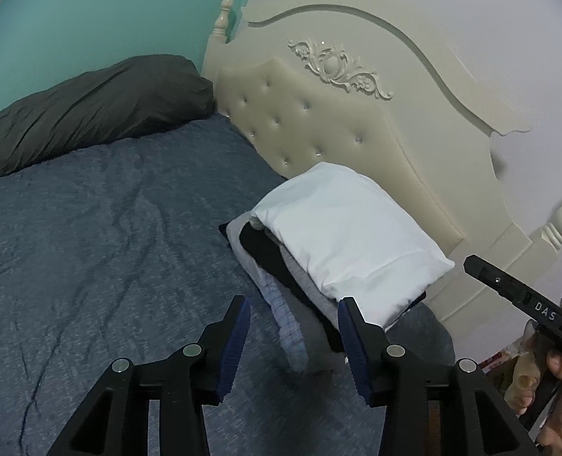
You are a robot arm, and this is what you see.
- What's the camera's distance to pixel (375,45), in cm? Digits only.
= 44.1
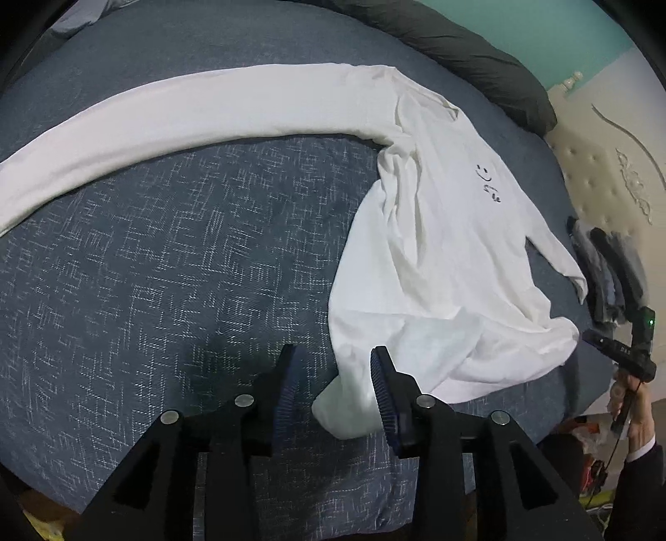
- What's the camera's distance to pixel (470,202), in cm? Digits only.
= 31.7
